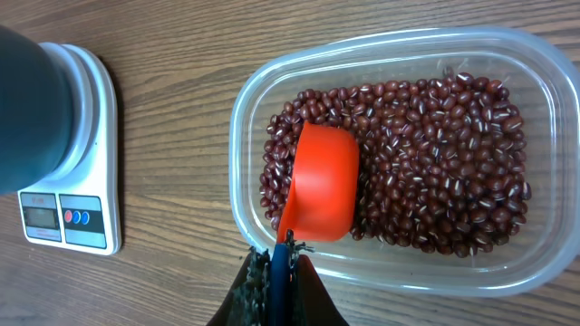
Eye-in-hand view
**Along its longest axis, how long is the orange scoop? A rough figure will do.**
~6 cm

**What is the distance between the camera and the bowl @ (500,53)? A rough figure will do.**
~12 cm

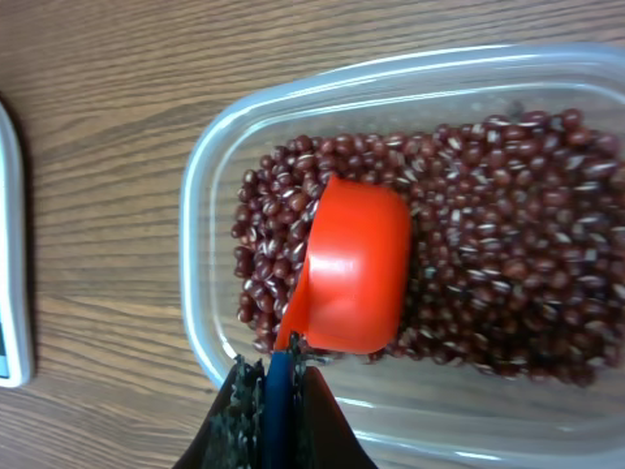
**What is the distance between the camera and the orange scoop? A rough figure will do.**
~13 cm

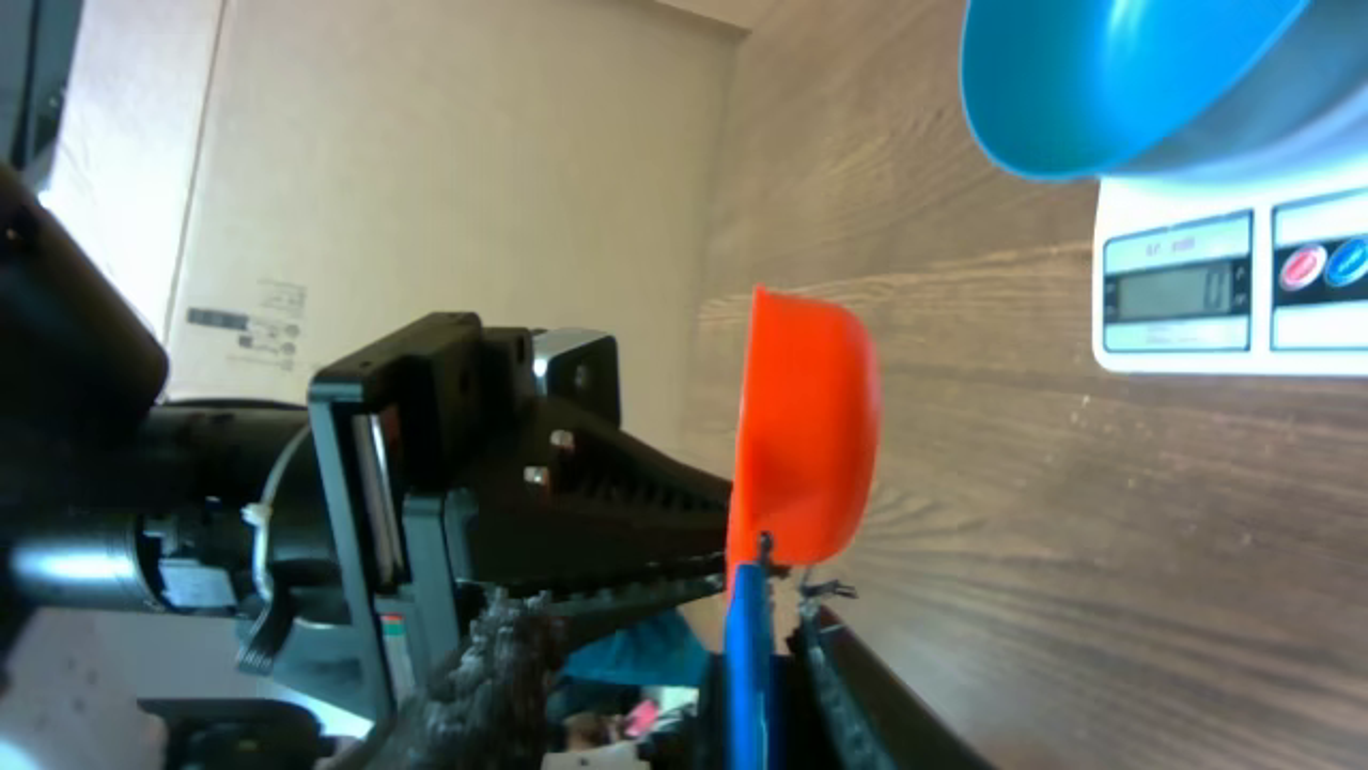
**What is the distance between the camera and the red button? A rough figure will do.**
~25 cm

